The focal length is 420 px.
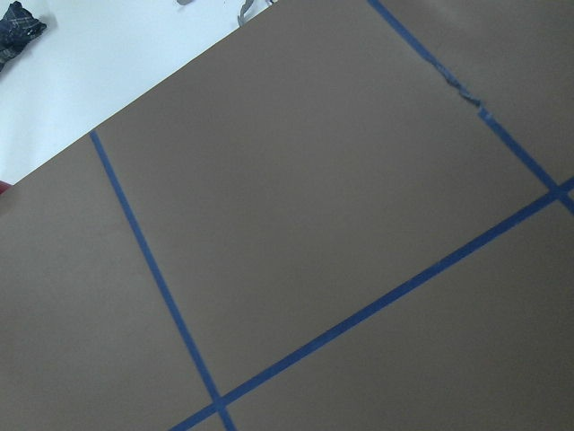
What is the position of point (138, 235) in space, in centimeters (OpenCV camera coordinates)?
(-18.1, 2.2, 50.8)

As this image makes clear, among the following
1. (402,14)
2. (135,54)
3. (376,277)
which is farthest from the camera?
(135,54)

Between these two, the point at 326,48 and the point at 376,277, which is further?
the point at 326,48

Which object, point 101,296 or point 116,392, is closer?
point 116,392

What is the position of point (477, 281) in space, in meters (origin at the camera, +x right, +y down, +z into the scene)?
(0.181, 0.061, 0.397)

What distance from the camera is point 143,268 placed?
1.621ft

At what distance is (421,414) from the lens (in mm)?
381

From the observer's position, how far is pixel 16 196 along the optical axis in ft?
1.889

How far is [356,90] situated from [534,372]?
0.338 meters

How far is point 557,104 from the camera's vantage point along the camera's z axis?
1.385 ft

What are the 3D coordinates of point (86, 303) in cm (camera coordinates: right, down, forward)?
(-24.2, 10.3, 50.2)

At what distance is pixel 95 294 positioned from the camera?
0.502 metres

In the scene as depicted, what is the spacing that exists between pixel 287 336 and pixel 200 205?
185 millimetres

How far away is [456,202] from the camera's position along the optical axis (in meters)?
0.422

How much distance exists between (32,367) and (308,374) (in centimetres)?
33.6

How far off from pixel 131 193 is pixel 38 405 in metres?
0.269

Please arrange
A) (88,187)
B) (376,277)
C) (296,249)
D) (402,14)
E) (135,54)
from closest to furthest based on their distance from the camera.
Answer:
(376,277) → (296,249) → (402,14) → (88,187) → (135,54)

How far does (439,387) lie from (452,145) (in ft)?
0.792

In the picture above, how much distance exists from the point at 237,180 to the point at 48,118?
0.463 meters

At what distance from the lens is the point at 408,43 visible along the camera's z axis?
0.485 m

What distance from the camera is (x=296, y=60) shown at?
0.518 metres

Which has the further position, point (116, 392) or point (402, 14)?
point (402, 14)

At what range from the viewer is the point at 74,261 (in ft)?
1.712
